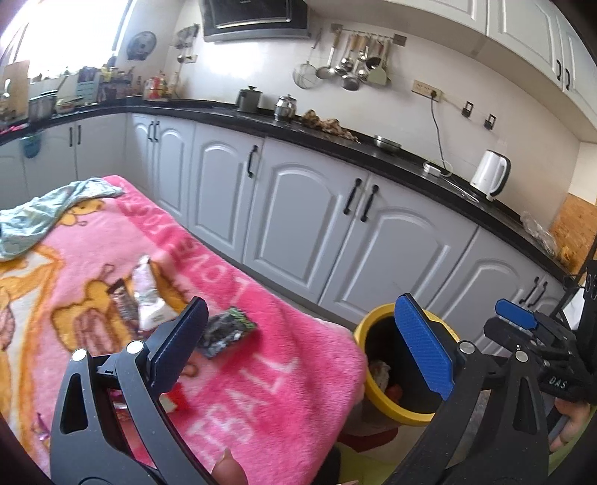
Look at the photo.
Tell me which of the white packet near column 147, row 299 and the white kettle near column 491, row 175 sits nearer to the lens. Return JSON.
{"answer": "white packet"}

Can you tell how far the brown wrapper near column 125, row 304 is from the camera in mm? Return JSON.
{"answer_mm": 214}

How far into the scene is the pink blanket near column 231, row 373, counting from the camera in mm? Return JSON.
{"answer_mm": 212}

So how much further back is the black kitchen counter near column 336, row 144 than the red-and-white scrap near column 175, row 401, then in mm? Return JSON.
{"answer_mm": 509}

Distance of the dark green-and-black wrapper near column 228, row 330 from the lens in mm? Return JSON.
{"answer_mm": 244}

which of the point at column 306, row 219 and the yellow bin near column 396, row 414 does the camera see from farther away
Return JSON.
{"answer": "point at column 306, row 219"}

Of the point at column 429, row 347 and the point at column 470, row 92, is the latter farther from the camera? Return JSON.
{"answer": true}

